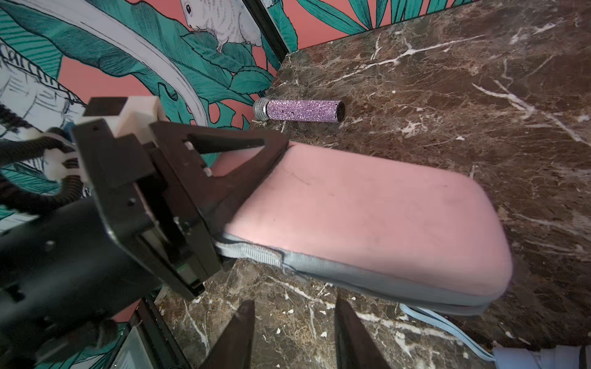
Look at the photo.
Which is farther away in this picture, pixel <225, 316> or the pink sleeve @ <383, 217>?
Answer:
pixel <225, 316>
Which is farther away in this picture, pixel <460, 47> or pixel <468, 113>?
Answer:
pixel <460, 47>
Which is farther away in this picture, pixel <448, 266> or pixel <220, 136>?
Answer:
pixel <220, 136>
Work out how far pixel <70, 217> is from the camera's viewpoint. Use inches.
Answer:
3.6 inches
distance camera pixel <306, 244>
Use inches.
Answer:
4.1 inches
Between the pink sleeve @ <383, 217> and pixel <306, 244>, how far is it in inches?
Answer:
1.7 inches
